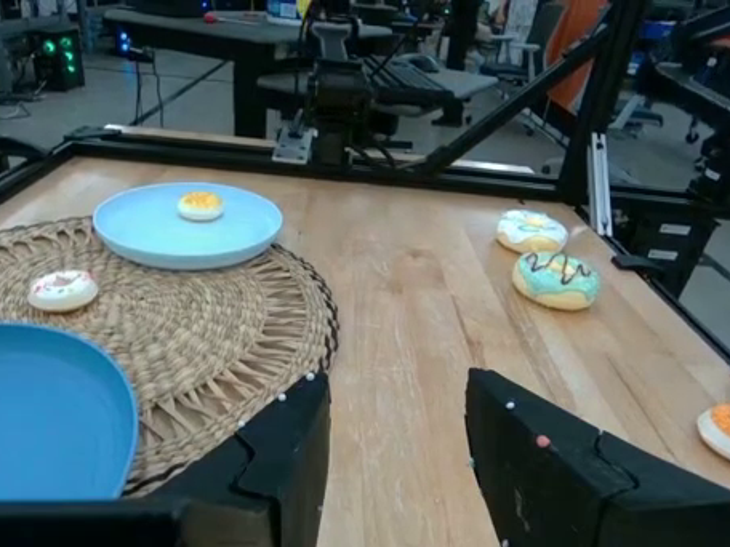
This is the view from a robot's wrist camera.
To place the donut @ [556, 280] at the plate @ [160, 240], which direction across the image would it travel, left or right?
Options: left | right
left
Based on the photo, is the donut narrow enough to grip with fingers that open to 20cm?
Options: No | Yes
Yes
